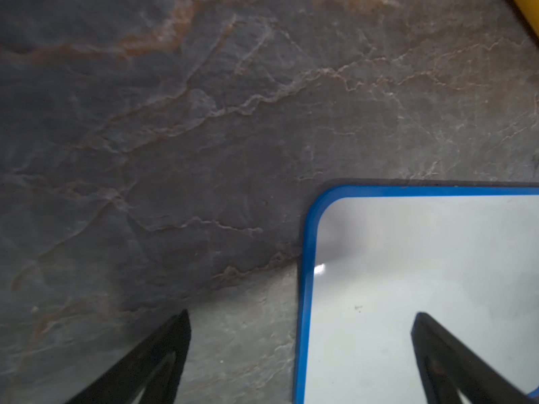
The depth of the whiteboard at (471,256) is 16.1 cm.
The left/right gap between the gripper fingers and the whiteboard measures 12.6 cm right.
